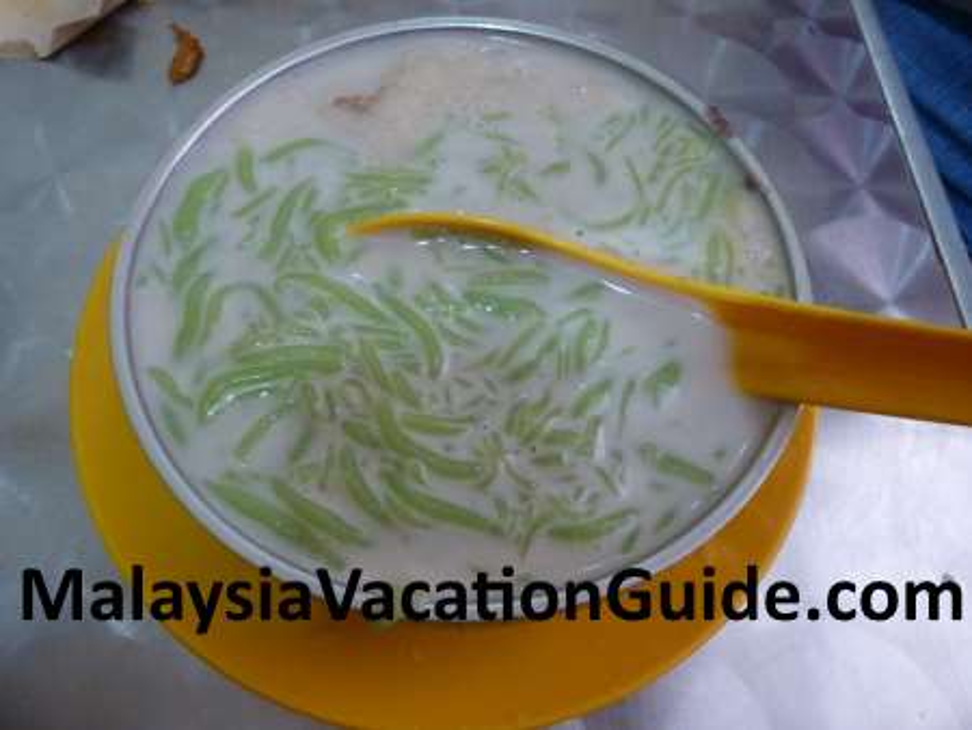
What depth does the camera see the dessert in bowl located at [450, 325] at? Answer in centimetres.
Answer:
Roughly 33.7 cm.
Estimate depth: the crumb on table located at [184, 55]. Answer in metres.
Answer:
0.480 m or so.
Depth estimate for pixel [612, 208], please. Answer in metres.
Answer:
Around 0.358 m.
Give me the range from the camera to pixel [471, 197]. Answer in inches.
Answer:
Close to 14.1 in.
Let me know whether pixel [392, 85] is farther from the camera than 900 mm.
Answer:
No.
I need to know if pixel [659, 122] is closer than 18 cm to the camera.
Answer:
No.
